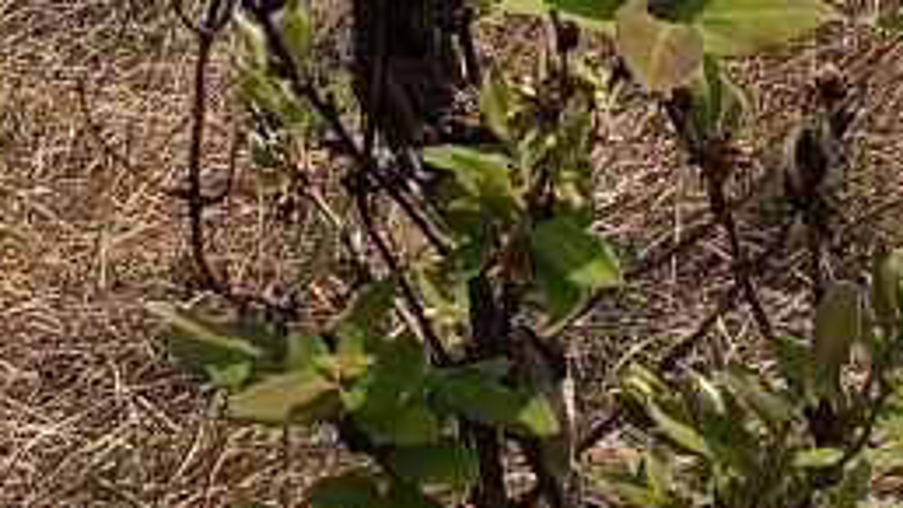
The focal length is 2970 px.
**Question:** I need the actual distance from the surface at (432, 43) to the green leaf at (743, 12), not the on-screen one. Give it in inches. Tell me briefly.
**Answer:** 6.0 inches or so.

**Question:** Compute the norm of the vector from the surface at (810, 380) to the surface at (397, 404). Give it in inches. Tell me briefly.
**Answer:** Somewhere around 6.6 inches.

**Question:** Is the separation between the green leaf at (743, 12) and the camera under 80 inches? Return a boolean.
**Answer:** true

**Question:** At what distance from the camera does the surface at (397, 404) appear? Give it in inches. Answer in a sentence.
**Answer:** It's about 41.0 inches away.

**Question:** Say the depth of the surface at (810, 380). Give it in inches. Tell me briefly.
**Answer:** Around 43.7 inches.

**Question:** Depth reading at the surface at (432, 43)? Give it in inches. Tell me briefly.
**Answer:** Depth: 44.2 inches.

